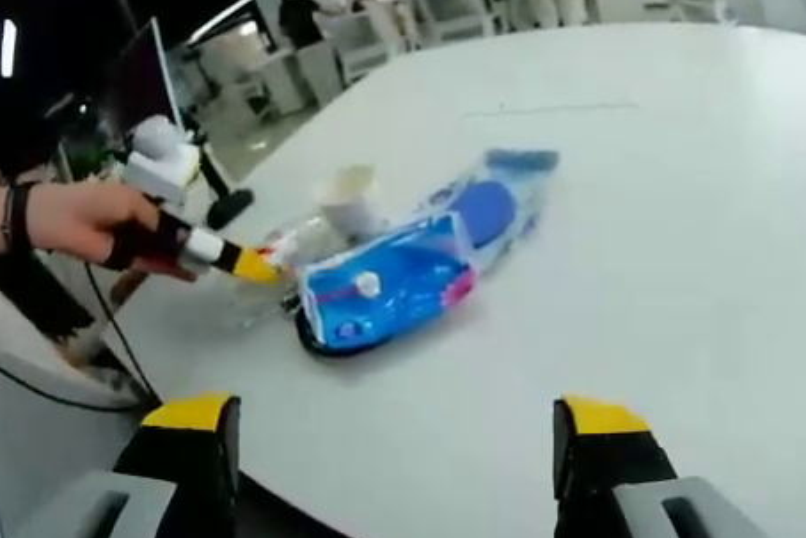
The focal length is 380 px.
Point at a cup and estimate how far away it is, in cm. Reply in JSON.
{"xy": [355, 224], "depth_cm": 34.6}
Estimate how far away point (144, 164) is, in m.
0.287
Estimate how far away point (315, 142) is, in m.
0.756
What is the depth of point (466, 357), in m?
0.255
